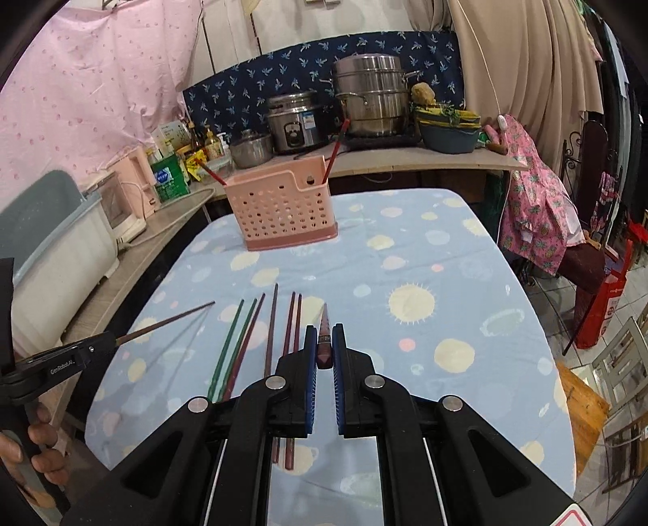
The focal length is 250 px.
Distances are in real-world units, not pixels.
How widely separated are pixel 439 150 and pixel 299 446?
889 millimetres

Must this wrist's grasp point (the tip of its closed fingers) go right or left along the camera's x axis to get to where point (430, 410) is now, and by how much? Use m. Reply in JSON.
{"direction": "right", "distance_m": 0.030}

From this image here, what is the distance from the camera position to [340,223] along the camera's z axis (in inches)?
19.77

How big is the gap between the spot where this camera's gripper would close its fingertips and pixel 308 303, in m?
0.221

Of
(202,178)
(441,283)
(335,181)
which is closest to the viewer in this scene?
(441,283)

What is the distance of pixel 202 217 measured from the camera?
2.471 ft

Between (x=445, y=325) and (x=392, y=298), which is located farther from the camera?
(x=392, y=298)

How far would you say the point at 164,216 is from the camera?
0.643 meters

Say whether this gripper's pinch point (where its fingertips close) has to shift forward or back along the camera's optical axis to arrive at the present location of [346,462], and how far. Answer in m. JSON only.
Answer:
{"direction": "forward", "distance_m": 0.052}

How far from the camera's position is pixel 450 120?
603 millimetres

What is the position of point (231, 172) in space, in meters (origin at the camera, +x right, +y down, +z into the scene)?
(-0.392, -0.414, 0.931)

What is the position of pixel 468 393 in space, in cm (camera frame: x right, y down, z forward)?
(14.5, 12.4, 20.2)

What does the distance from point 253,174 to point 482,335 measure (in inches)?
18.28

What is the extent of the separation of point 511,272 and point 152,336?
23.68 inches

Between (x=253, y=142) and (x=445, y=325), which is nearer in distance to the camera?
(x=445, y=325)

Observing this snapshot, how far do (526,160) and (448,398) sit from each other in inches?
41.47

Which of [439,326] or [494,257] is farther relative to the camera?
[494,257]

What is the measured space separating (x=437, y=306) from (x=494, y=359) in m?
0.104

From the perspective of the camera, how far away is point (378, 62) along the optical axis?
607mm

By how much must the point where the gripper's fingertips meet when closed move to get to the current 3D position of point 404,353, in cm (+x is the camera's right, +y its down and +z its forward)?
(8.7, 5.4, 13.1)

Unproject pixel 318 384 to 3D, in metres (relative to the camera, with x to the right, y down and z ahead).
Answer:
(-0.008, 0.122, 0.254)

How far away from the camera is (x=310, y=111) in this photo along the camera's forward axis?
0.846m

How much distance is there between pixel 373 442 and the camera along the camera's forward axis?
0.632 feet

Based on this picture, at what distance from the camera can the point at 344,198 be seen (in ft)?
1.956

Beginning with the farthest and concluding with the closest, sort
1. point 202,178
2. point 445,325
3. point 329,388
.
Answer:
1. point 202,178
2. point 445,325
3. point 329,388

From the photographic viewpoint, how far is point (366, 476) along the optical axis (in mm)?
167

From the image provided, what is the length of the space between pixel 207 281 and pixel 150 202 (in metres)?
0.527
